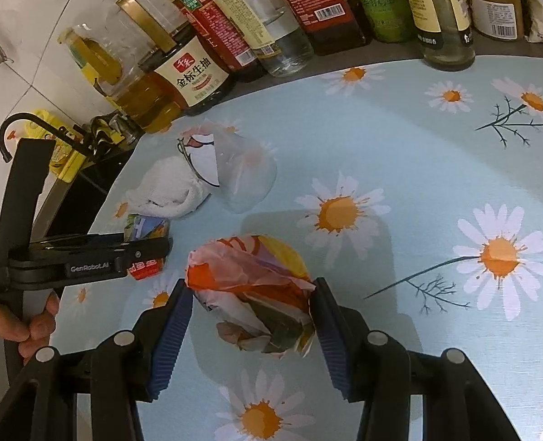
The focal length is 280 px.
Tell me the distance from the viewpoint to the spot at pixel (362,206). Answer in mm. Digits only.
170
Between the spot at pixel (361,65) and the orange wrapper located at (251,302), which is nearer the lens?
orange wrapper located at (251,302)
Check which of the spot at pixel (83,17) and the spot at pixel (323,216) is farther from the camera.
spot at pixel (83,17)
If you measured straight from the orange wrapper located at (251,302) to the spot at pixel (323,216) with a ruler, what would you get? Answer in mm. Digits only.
98
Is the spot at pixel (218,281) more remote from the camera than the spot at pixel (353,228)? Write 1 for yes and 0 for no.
0
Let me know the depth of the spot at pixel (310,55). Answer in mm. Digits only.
285
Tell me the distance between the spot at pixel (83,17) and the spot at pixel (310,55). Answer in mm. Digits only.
327
